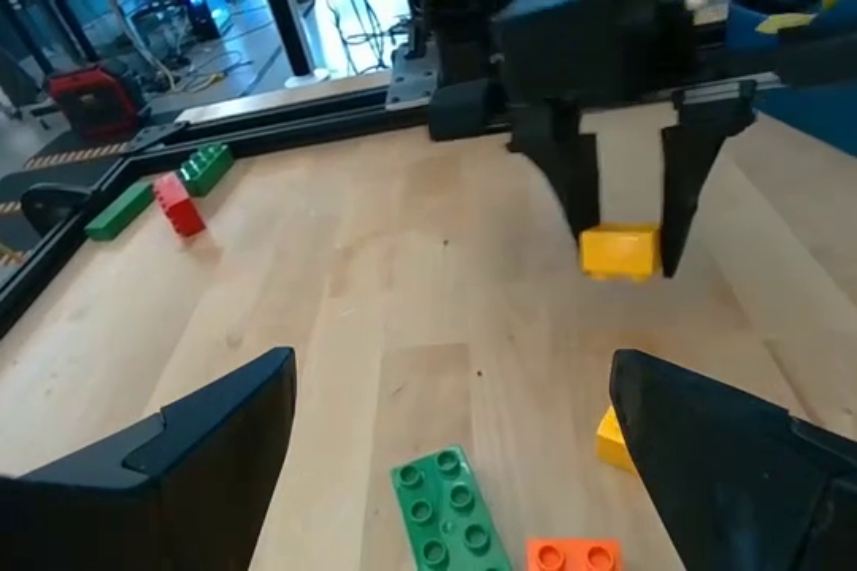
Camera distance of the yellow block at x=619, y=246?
23.1 centimeters
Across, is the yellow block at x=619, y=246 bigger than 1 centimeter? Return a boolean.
true
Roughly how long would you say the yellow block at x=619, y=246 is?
3.3 centimeters
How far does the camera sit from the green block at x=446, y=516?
19.3 centimeters
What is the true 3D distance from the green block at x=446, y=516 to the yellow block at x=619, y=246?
13.8 centimeters
